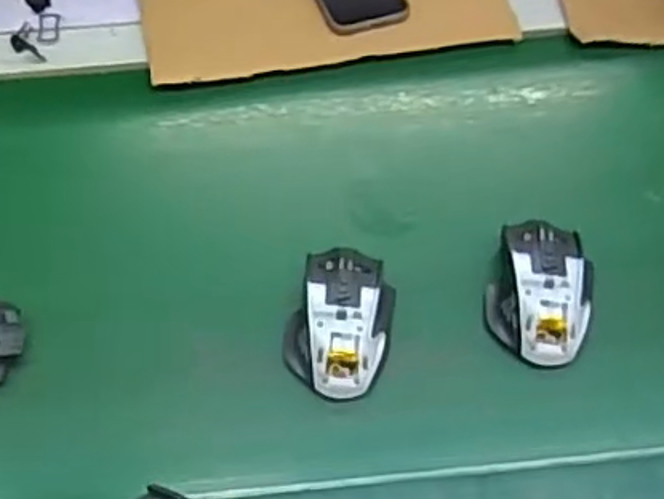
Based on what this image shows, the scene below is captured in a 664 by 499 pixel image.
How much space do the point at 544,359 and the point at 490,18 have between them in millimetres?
348

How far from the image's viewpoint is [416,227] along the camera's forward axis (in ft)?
2.42

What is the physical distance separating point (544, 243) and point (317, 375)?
0.20m

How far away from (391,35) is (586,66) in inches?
7.14

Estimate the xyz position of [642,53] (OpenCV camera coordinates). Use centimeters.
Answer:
(28.7, -18.3, 88.2)

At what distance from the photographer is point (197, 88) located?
809 millimetres

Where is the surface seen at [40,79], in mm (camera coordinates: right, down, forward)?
(-264, -155, 797)

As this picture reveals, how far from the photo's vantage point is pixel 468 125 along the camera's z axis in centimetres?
80.5

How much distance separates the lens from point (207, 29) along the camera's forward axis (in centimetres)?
82.8

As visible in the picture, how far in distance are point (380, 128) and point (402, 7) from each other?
143 millimetres

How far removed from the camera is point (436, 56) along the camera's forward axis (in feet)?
2.80

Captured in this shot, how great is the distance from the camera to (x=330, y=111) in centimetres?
80.7

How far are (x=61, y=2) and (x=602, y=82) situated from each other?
513mm

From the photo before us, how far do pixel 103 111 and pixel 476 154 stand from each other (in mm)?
328

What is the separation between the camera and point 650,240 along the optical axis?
74.4 centimetres

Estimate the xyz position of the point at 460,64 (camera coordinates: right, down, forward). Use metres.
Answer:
(0.115, -0.169, 0.844)

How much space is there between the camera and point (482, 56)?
2.794 feet

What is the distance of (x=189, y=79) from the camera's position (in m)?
0.81
